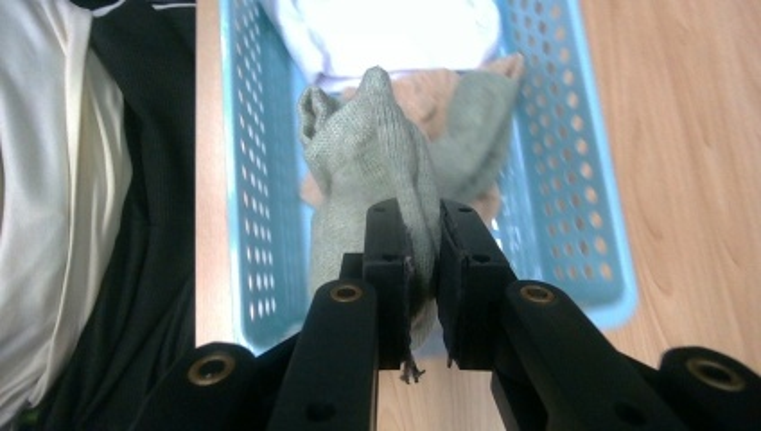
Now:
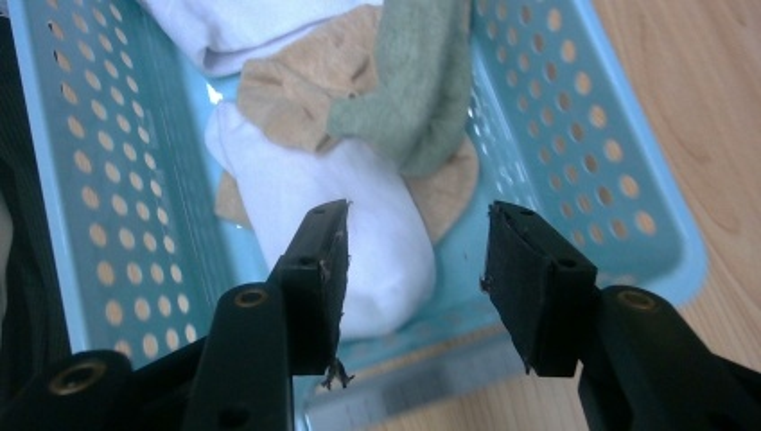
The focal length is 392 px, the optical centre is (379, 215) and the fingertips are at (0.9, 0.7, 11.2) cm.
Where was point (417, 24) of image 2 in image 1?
[485, 103]
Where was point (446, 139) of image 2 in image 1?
[482, 182]
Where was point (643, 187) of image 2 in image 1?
[608, 246]
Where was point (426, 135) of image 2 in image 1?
[472, 179]
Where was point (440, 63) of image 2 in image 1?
[495, 134]
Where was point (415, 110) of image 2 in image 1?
[472, 161]
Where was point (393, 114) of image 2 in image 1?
[457, 161]
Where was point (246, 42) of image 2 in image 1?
[348, 73]
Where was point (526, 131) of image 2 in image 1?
[539, 189]
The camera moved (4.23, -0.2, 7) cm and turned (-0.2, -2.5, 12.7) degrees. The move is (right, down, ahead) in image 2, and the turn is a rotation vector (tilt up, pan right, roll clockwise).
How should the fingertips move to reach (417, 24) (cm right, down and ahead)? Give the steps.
Same point in image 1: (485, 103)
Lens distortion: small
Without the rotation = (485, 103) rotated by (0.2, 2.5, -12.7) degrees = (476, 78)
Shift in x = 476 - 417 = 59 px
Pixels from centre = 476 - 379 = 97 px
Depth = (focal length * move right - pixels from centre * move ahead) / shift = (392 * 4.23 - 97 * 7) / 59 = (1658.16 - 679) / 59 = 979.16 / 59 = 16.6 cm
Right of the camera = (x - centre x) * depth / focal length = (417 - 379) * 16.6 / 392 = 1.6 cm
Down from the camera = (y - centre y) * depth / focal length = (24 - 215) * 16.6 / 392 = -8.1 cm
From the fingertips = (right, down, depth) - fingertips = (1.6, -8.1, 16.6) - (0.9, 0.7, 11.2) = (0.7, -8.8, 5.4) cm
Between the fingers? no
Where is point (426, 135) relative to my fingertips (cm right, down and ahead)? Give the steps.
Same point in image 1: (472, 179)
Lens distortion: small
Without the rotation = (472, 179) rotated by (0.2, 2.5, -12.7) degrees = (480, 156)
Shift in x = 480 - 426 = 54 px
Pixels from centre = 480 - 379 = 101 px
Depth = (focal length * move right - pixels from centre * move ahead) / shift = (392 * 4.23 - 101 * 7) / 54 = (1658.16 - 707) / 54 = 951.16 / 54 = 17.6 cm
Right of the camera = (x - centre x) * depth / focal length = (426 - 379) * 17.6 / 392 = 2.1 cm
Down from the camera = (y - centre y) * depth / focal length = (135 - 215) * 17.6 / 392 = -3.6 cm
From the fingertips = (right, down, depth) - fingertips = (2.1, -3.6, 17.6) - (0.9, 0.7, 11.2) = (1.2, -4.3, 6.4) cm
Between the fingers? no
